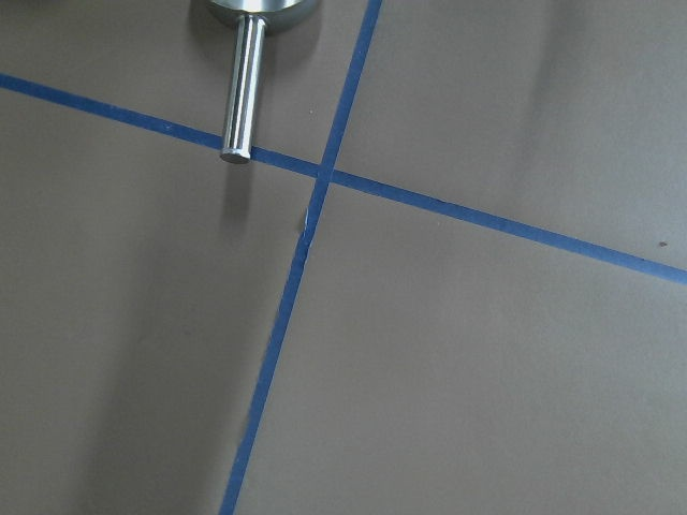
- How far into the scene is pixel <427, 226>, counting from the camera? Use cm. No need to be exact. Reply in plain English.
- Its depth is about 36 centimetres.
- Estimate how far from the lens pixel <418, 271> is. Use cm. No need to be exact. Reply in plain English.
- Roughly 36 centimetres from the viewpoint.
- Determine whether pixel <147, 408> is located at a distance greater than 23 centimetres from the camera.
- yes
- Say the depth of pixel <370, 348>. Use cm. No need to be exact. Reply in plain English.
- It's 36 centimetres away.
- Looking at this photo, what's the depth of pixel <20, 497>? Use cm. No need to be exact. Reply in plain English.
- The depth is 34 centimetres.
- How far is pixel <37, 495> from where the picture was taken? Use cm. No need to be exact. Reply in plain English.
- The camera is 34 centimetres from pixel <37, 495>.
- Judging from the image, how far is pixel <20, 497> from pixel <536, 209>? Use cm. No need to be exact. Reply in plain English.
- It's about 42 centimetres.
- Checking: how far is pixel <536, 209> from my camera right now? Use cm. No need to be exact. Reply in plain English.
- About 37 centimetres from the camera.
